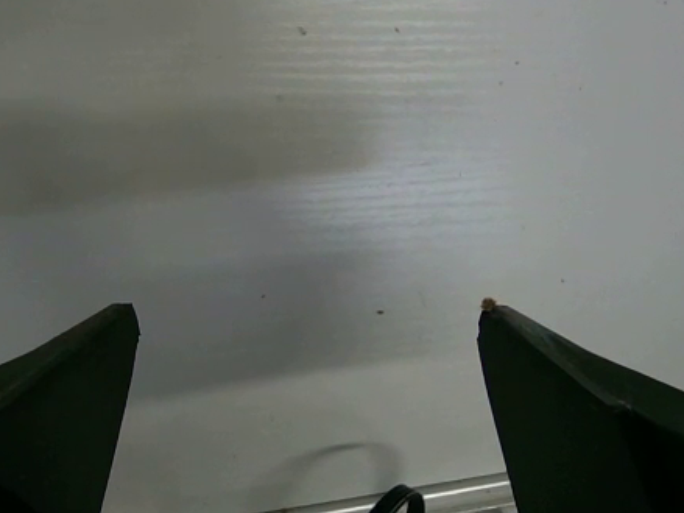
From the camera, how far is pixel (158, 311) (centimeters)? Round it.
20 centimeters

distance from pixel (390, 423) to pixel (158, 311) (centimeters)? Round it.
10 centimeters

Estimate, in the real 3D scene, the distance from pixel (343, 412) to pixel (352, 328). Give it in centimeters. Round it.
4 centimeters

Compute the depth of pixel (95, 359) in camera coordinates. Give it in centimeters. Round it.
12 centimeters

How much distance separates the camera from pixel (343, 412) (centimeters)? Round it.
23 centimeters

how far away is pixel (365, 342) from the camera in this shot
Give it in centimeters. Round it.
22 centimeters

